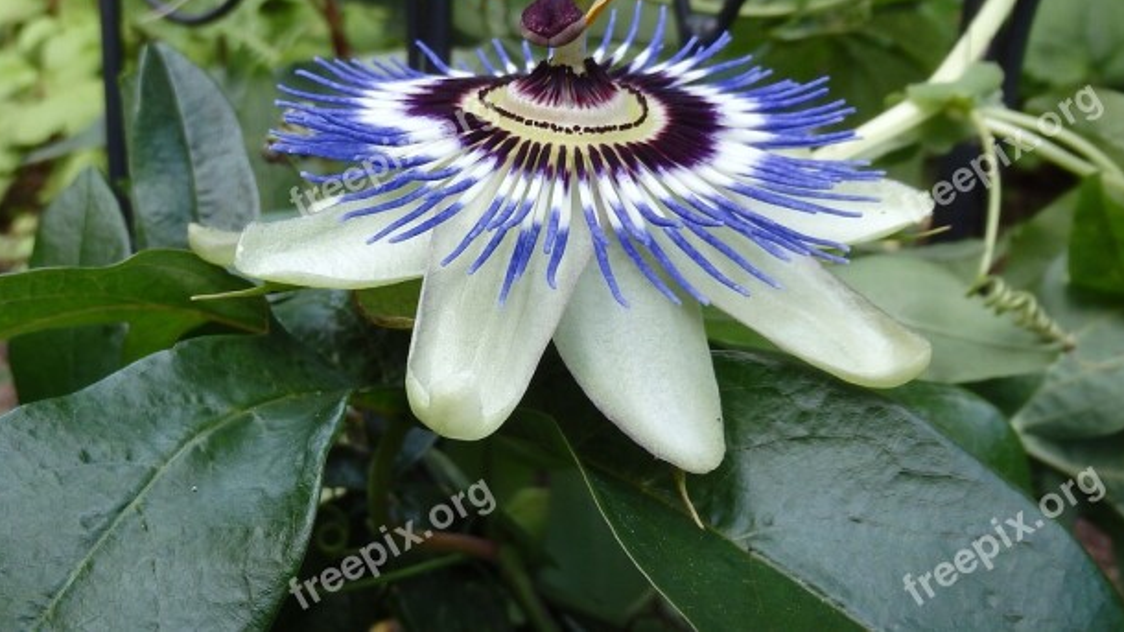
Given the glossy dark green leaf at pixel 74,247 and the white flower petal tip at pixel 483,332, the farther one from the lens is the glossy dark green leaf.
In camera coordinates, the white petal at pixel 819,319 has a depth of 22 cm.
